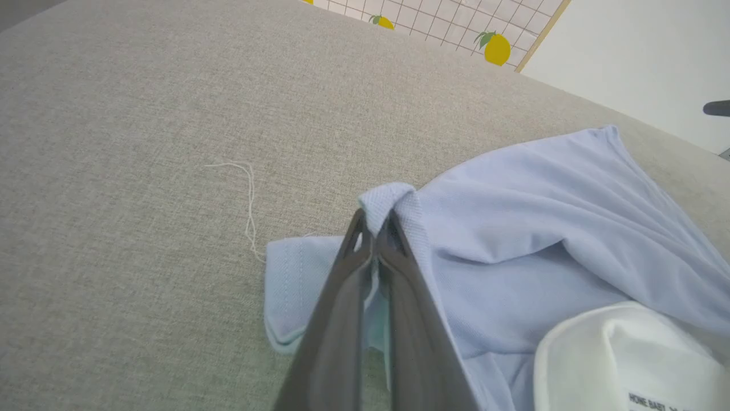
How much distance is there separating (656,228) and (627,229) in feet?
0.16

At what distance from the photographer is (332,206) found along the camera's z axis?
174 mm

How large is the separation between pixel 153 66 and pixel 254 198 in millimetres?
146

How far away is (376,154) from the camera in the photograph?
205mm

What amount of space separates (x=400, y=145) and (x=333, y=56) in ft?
0.40

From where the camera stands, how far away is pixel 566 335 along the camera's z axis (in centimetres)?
13.2

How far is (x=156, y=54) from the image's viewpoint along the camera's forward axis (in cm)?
21.7

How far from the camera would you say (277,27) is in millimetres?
276

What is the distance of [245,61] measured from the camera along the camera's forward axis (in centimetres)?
23.3

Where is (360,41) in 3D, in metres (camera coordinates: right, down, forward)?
(-0.003, -0.165, 0.298)

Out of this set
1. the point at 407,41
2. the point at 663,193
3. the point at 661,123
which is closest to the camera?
the point at 663,193

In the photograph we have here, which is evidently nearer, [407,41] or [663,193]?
[663,193]

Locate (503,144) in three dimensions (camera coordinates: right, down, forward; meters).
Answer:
(0.127, -0.046, 0.250)

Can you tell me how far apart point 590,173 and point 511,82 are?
0.511 feet

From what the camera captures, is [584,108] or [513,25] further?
[513,25]

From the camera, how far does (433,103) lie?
0.26 m

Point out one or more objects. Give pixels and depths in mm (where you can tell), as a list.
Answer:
- label [654, 404]
- grid-patterned panel [455, 17]: 753 mm

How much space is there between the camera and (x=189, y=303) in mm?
131
